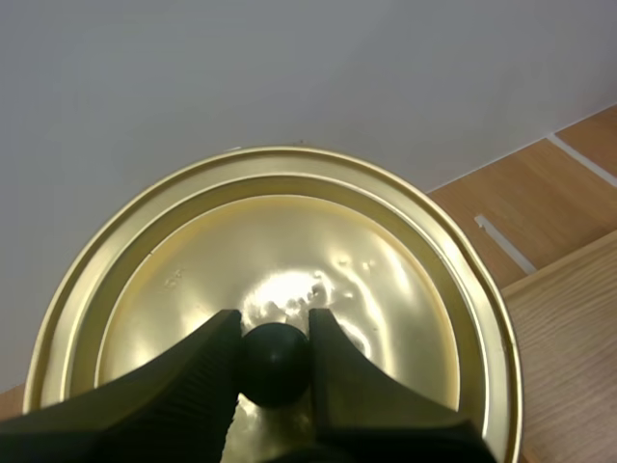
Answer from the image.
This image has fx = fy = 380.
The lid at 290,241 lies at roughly 15.9cm from the camera.
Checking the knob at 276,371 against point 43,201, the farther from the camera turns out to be point 43,201.
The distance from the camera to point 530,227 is 41.5cm.
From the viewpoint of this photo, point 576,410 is 30.0cm away.
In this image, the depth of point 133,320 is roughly 15.0cm.
